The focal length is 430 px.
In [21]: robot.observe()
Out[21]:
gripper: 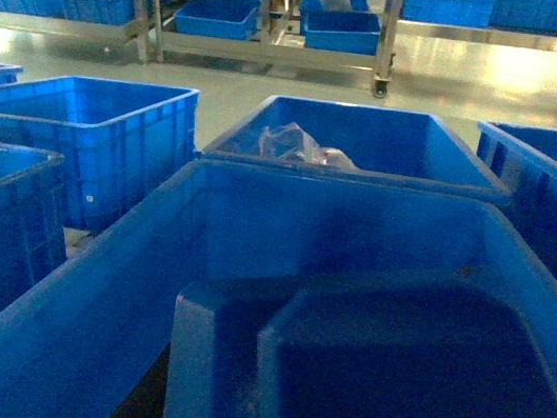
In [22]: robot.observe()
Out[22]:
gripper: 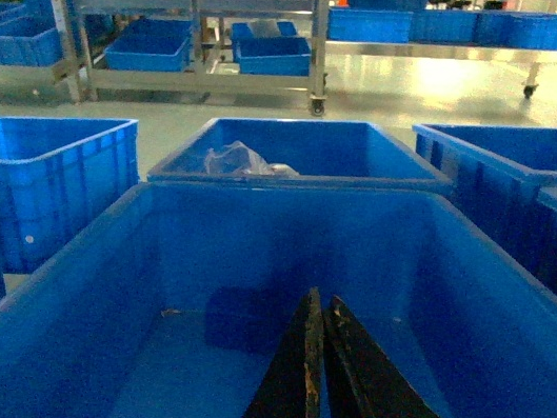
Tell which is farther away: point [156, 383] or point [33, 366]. Point [156, 383]
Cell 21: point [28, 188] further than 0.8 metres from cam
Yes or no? No
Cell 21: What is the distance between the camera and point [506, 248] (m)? 0.360 metres
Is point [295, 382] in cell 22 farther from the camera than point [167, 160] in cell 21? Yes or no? No
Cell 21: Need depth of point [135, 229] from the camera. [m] 0.328 metres
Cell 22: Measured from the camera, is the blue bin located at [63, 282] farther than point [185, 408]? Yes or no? No
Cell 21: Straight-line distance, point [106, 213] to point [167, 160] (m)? 0.210 metres
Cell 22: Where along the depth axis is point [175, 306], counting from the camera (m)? 0.498 metres
